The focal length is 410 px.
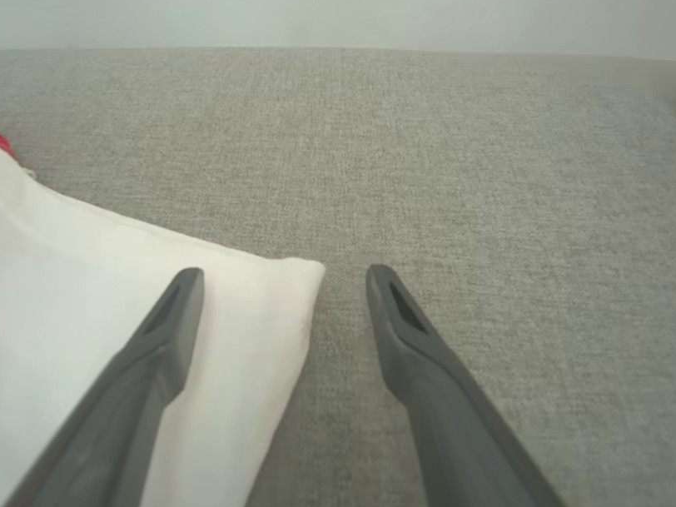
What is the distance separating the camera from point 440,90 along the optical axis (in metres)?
0.209

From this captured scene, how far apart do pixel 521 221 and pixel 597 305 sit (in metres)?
0.036

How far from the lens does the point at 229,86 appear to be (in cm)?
20.6

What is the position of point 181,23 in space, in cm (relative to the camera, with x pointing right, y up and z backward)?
(-14.0, 20.8, -35.9)

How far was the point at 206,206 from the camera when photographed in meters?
0.145

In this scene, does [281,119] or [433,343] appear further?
[281,119]

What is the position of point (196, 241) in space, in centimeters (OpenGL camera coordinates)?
(-4.8, 0.4, -13.4)

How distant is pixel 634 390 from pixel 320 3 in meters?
0.359

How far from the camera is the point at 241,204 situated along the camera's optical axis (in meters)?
0.147

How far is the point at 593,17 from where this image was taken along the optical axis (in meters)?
0.362

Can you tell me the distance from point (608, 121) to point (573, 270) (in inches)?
3.97

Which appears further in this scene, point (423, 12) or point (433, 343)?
point (423, 12)

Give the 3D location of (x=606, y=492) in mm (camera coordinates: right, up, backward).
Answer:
(62, -55, -95)

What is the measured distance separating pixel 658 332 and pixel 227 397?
123mm

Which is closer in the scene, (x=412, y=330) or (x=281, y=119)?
(x=412, y=330)

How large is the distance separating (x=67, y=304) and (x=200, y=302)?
1.84 inches

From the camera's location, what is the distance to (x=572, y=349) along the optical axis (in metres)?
0.117

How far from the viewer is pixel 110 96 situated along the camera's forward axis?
0.649 ft

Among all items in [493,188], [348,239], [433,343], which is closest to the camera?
[433,343]

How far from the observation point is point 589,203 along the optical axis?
155 millimetres

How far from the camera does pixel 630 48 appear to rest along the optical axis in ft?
1.251

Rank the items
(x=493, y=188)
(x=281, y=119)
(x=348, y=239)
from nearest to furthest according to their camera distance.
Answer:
(x=348, y=239)
(x=493, y=188)
(x=281, y=119)

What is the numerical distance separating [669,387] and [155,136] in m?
0.200
